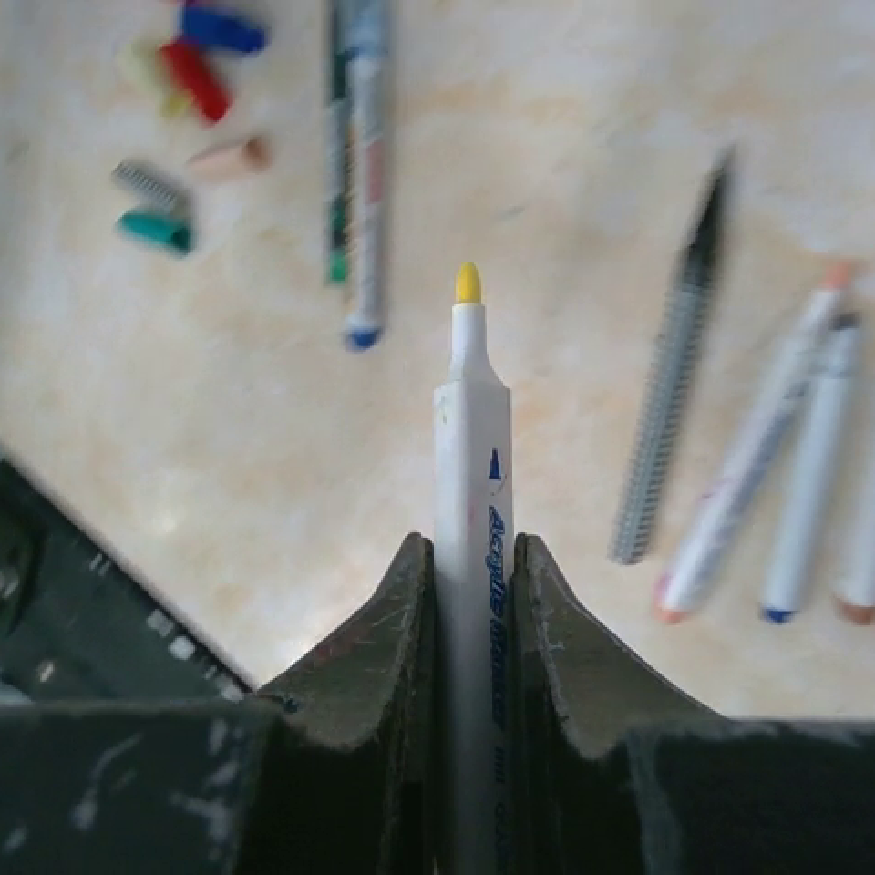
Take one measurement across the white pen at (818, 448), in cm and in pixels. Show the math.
Physical span ≈ 8.7 cm
Endpoints: (779, 622), (849, 314)
Span in pixels = √((849 − 779)² + (622 − 314)²) = 316 px
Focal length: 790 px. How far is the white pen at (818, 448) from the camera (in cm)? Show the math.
Depth = focal length × physical span ÷ span in pixels = 790 × 8.7 ÷ 316 = 21.7 cm
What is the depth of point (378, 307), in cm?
27.2
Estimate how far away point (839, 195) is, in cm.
20.1
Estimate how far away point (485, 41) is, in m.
0.24
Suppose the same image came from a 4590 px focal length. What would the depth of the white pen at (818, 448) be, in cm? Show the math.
Depth = focal length × physical span ÷ span in pixels = 4590 × 8.7 ÷ 316 = 126.4 cm
